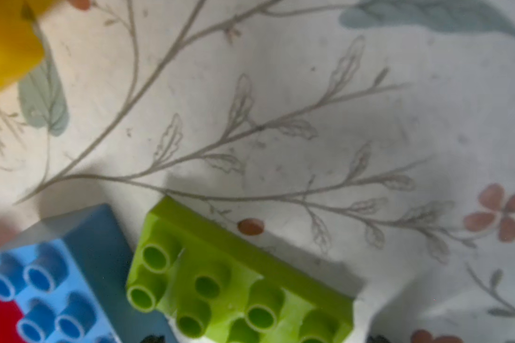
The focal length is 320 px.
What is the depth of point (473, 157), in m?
0.072
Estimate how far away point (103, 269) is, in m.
0.096
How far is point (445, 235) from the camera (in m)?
0.080
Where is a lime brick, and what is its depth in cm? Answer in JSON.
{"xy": [240, 293], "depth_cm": 9.0}
